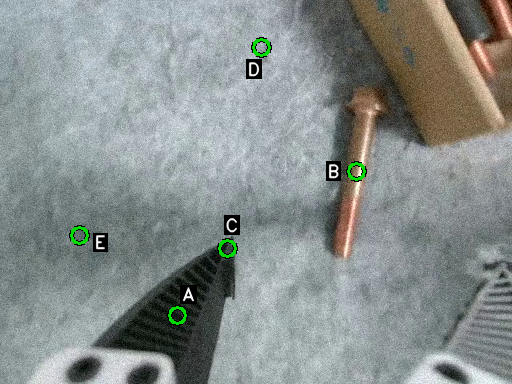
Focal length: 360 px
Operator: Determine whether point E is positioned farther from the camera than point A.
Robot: Yep.
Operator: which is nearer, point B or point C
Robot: Point C.
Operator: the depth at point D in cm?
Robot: Approx. 17.3 cm.
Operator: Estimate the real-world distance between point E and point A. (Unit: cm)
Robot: Approx. 11.0 cm.
